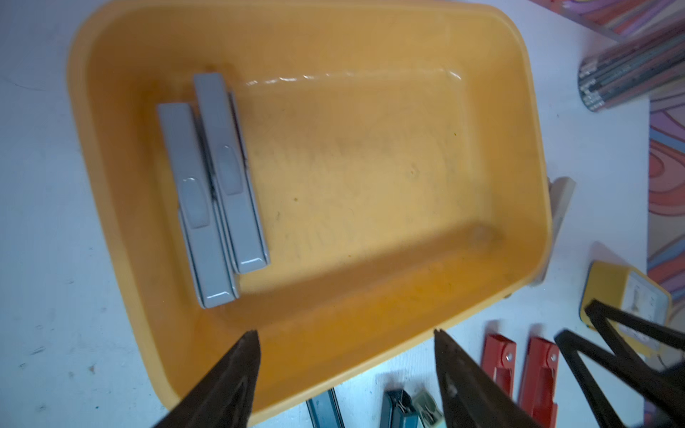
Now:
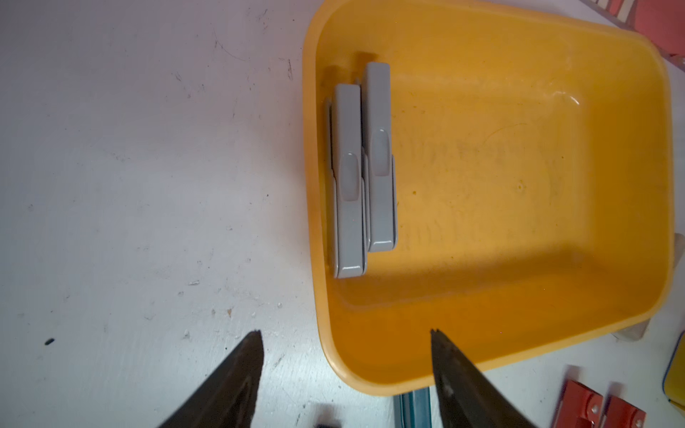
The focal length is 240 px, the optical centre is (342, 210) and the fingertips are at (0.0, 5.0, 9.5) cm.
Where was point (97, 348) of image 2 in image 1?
out of view
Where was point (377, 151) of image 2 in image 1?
[224, 169]
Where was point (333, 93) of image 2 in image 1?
[157, 116]
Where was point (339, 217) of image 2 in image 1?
[191, 246]
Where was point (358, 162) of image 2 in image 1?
[202, 185]
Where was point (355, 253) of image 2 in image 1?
[219, 279]
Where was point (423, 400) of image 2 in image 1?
[325, 401]
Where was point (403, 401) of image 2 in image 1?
[310, 407]
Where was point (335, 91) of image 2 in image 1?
[158, 113]
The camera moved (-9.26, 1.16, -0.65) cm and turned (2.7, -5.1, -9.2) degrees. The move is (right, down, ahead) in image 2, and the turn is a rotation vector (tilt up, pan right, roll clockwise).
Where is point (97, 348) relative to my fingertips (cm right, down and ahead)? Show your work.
Same point in image 1: out of view, so can't triangulate
Estimated depth ≈ 17.3 cm
Right of the camera ≈ -17.8 cm
Down from the camera ≈ 9.4 cm
Offset = (right, down, depth) - fingertips = (-17.8, 9.4, 17.3) - (0.0, 5.0, 9.5) = (-17.8, 4.4, 7.8) cm
Between the fingers? no
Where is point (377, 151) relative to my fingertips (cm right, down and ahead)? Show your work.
Same point in image 1: (224, 169)
Lens distortion: small
Corrected for the turn = (224, 169) rotated by (-2.7, 5.1, 9.2) degrees = (257, 166)
Disparity in x = 257 - 377 = -120 px
Pixels from centre = 257 - 342 = -85 px
Depth = (focal length * move right - pixels from centre * move ahead) / disparity = (240 * (-9.26) - (-85) * (-0.65)) / (-120) = (-2222.4 - 55.25) / (-120) = -2277.65 / (-120) = 19.0 cm
Right of the camera ≈ 2.7 cm
Down from the camera ≈ -4.4 cm
Offset = (right, down, depth) - fingertips = (2.7, -4.4, 19.0) - (0.0, 5.0, 9.5) = (2.7, -9.4, 9.5) cm
Between the fingers? no
